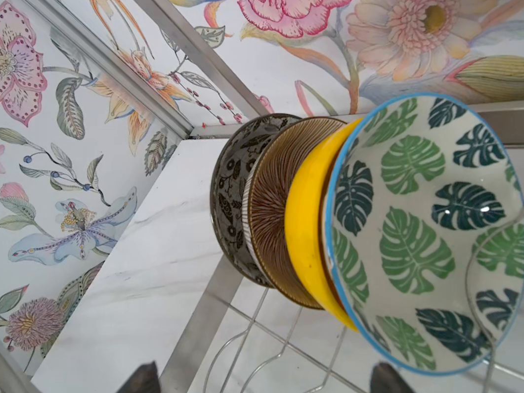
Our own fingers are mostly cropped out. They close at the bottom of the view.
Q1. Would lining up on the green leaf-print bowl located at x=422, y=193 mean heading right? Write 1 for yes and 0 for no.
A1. 1

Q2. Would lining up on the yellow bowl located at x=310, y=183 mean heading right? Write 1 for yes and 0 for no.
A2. 1

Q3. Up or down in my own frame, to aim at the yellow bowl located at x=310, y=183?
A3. up

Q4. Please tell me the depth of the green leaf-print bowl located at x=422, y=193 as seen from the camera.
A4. roughly 199mm

